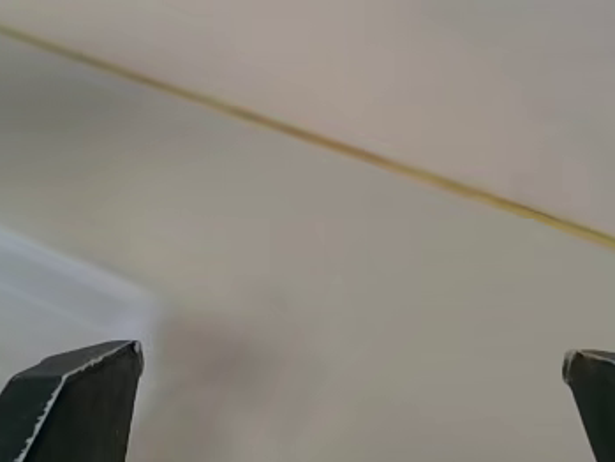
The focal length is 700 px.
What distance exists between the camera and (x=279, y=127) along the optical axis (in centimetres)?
32.8

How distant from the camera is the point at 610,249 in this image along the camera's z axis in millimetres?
277

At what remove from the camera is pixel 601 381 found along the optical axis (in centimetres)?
9.2

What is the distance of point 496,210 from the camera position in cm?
29.1

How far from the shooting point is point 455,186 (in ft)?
0.994

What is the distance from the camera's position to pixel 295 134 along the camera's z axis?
32.5 centimetres
